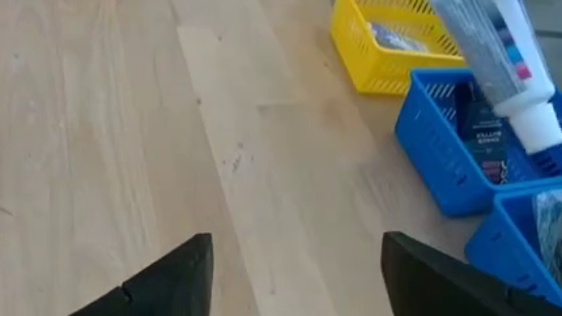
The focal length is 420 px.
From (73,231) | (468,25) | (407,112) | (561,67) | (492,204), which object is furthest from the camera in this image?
(561,67)

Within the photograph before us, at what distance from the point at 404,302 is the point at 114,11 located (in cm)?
35.6

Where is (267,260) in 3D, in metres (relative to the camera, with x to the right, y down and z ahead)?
(-0.009, 0.063, 0.260)

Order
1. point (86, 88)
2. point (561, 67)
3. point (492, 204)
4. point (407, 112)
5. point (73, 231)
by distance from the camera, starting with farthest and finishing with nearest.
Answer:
point (561, 67)
point (407, 112)
point (86, 88)
point (492, 204)
point (73, 231)

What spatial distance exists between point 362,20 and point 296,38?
0.08m

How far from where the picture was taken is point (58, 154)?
259mm

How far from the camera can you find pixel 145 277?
7.6 centimetres

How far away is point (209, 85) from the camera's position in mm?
341

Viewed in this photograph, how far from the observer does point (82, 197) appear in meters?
0.25

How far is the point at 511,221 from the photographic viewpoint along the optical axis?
26.3cm

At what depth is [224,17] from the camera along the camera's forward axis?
404 millimetres

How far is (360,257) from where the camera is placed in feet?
0.93

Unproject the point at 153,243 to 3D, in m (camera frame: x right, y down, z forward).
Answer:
(-0.075, 0.050, 0.243)

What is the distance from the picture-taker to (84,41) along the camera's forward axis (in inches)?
12.95

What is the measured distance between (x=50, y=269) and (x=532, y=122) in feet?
0.80

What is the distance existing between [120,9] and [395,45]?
26.0 cm

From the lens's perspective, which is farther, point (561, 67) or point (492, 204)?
point (561, 67)

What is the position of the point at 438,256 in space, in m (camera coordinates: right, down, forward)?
(0.033, 0.021, 0.090)

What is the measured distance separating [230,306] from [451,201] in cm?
17.9

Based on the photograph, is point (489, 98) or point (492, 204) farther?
point (492, 204)

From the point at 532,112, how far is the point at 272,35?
0.885 feet

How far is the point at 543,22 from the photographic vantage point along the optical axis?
2704 millimetres
